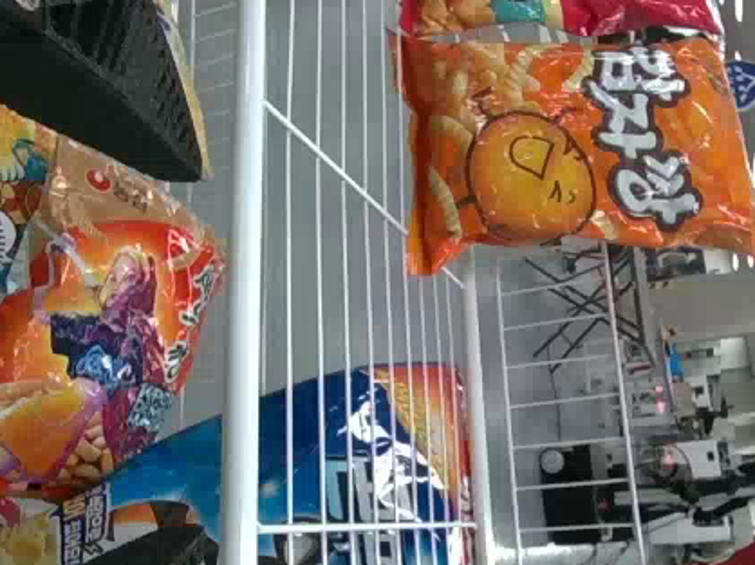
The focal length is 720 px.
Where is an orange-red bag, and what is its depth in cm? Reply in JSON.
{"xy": [540, 141], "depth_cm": 41.3}
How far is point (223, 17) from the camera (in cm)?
65.9
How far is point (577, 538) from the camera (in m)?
4.18
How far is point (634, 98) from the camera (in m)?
0.43
